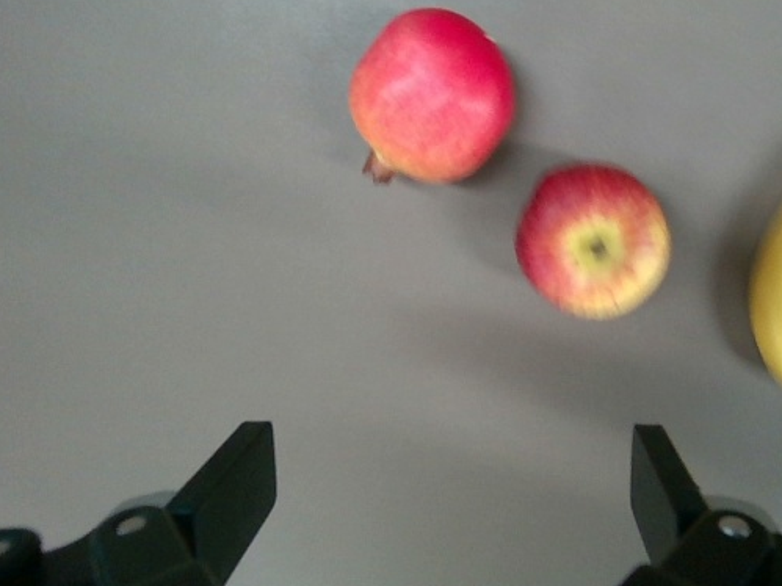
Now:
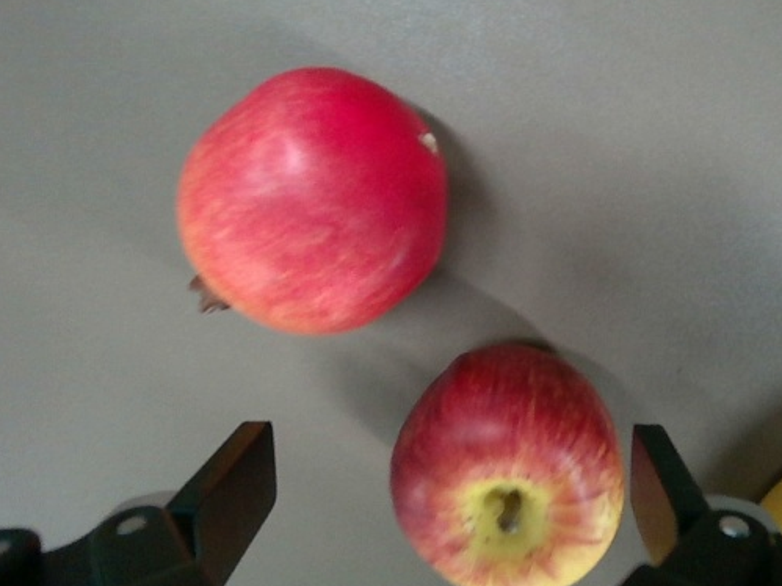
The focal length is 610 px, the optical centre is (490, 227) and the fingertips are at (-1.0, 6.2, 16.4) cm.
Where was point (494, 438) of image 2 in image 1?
[579, 200]
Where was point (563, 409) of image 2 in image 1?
[617, 178]
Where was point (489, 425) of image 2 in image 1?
[574, 194]
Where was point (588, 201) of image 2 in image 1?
[596, 64]
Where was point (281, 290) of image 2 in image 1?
[430, 141]
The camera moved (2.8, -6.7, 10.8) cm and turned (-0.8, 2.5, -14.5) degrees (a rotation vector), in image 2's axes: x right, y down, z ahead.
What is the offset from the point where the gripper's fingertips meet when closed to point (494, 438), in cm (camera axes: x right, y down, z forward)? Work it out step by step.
In image 1: (579, 200)
Lens distortion: small
With the camera's turn undone = (579, 200) rotated by (0.8, -2.5, 14.5) degrees = (557, 211)
Parallax in y = 211 − 438 = -227 px
Pixels from centre = 211 − 227 = -16 px
Depth = (focal length × move down − pixels from centre × move ahead) / parallax = (610 × (-6.7) − (-16) × 10.8) / (-227) = (-4087 − (-172.8)) / (-227) = -3914.2 / (-227) = 17.2 cm
Right of the camera = (x − centre x) × depth / focal length = (494 − 490) × 17.2 / 610 = 0.1 cm
Down from the camera = (y − centre y) × depth / focal length = (438 − 227) × 17.2 / 610 = 5.9 cm
Offset = (right, down, depth) − fingertips = (0.1, 5.9, 17.2) − (-1.0, 6.2, 16.4) = (1.1, -0.3, 0.8) cm
Between the fingers? maybe
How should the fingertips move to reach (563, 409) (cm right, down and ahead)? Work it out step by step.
In image 1: (617, 178)
Lens distortion: small
With the camera's turn undone = (617, 178) rotated by (0.8, -2.5, 14.5) degrees = (599, 200)
Parallax in y = 200 − 409 = -209 px
Pixels from centre = 200 − 227 = -27 px
Depth = (focal length × move down − pixels from centre × move ahead) / parallax = (610 × (-6.7) − (-27) × 10.8) / (-209) = (-4087 − (-291.6)) / (-209) = -3795.4 / (-209) = 18.2 cm
Right of the camera = (x − centre x) × depth / focal length = (563 − 490) × 18.2 / 610 = 2.2 cm
Down from the camera = (y − centre y) × depth / focal length = (409 − 227) × 18.2 / 610 = 5.4 cm
Offset = (right, down, depth) − fingertips = (2.2, 5.4, 18.2) − (-1.0, 6.2, 16.4) = (3.2, -0.8, 1.8) cm
Between the fingers? no
